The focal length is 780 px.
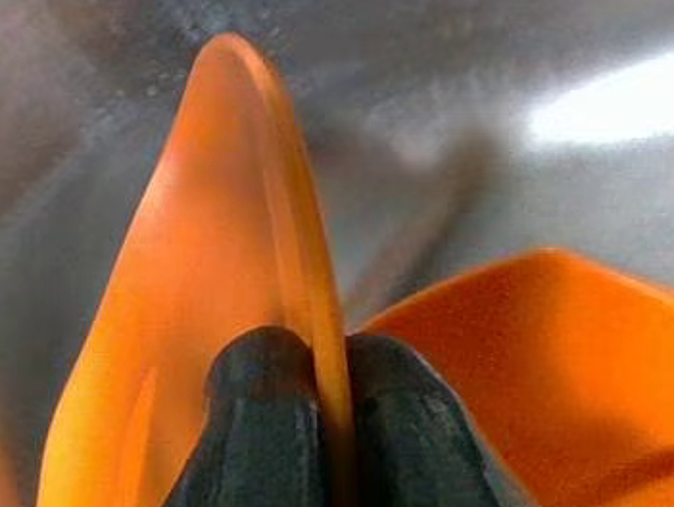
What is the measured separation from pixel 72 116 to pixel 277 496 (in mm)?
267

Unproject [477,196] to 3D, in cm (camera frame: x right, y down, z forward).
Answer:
(5.3, -2.1, 30.3)

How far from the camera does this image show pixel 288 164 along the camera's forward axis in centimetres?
9.3

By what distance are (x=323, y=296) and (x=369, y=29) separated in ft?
0.738

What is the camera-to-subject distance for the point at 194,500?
63 mm

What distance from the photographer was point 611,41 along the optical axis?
288mm

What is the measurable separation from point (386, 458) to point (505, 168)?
245mm

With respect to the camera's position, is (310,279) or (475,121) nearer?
(310,279)

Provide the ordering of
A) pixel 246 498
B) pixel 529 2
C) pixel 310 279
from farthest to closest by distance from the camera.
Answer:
pixel 529 2 → pixel 310 279 → pixel 246 498

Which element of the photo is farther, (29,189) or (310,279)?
(29,189)

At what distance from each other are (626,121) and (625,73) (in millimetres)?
17

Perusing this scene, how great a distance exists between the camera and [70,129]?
0.990ft

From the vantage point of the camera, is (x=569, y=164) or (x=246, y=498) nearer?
(x=246, y=498)

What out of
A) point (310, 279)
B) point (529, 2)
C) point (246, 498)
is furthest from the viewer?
point (529, 2)

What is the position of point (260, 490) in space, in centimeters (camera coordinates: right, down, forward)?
(-0.6, 2.0, 6.3)

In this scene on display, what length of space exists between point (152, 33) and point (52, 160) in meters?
0.065

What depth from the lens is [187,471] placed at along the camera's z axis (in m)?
0.066

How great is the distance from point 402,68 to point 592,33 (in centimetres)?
6.8

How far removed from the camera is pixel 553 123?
297mm

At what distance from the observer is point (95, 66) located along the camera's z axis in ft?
0.955

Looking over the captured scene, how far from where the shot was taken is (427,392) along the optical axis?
7.5 cm

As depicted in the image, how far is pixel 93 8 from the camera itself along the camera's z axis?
0.278 meters

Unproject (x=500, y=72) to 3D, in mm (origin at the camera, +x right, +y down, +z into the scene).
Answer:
(60, -67, 300)
